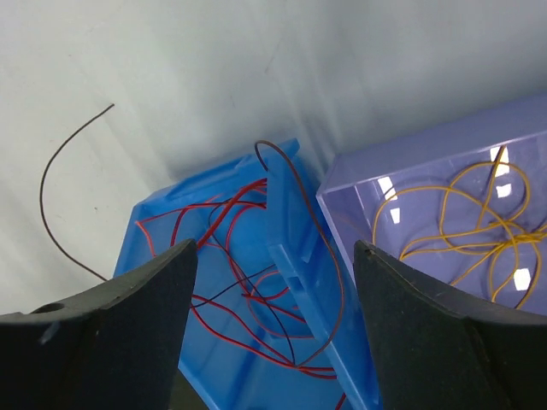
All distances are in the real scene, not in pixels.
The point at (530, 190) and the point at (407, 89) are 11.3 centimeters apart.
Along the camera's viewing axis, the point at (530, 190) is 23.4 centimeters out.
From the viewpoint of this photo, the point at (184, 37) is 26.3 centimeters away.
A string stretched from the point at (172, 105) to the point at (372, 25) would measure 17.7 centimeters.
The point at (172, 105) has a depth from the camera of 29.6 centimeters.
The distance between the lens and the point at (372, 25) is 22.1 centimeters.
